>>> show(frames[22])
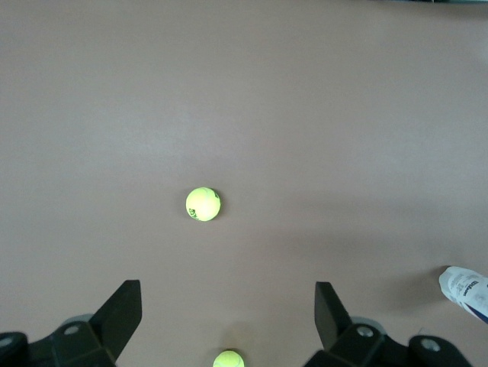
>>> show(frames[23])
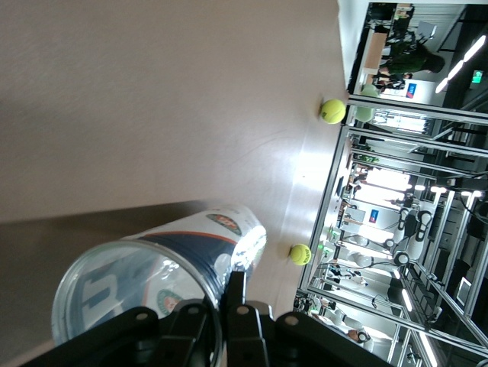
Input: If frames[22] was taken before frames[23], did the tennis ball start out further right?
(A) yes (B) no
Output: B
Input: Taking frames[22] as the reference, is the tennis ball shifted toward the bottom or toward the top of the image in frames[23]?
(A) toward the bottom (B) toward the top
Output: B
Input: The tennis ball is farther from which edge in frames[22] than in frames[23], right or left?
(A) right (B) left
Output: A
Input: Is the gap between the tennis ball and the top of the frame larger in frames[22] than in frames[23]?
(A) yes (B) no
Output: A
